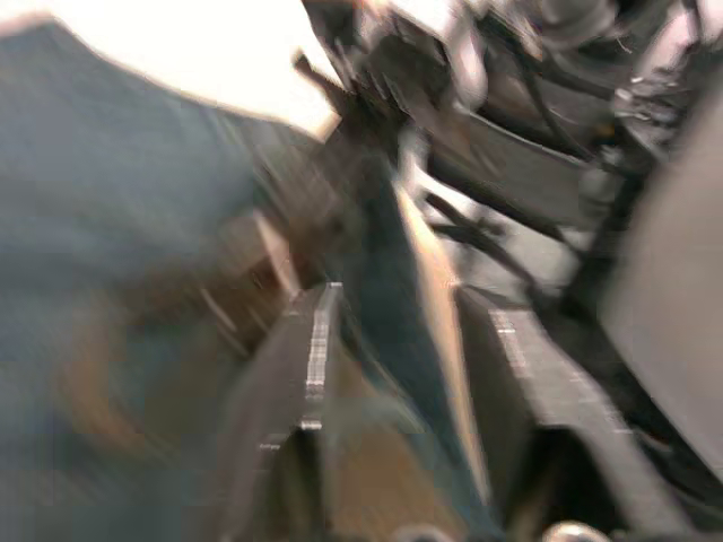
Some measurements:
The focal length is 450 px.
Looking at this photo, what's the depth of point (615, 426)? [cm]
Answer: 6.2 cm
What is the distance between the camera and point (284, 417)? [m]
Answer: 0.062 m
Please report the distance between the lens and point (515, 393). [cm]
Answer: 6.6 cm
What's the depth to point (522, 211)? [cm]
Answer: 86.1 cm
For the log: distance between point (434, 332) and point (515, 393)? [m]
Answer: 0.120 m
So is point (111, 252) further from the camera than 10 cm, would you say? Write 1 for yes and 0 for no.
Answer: 1
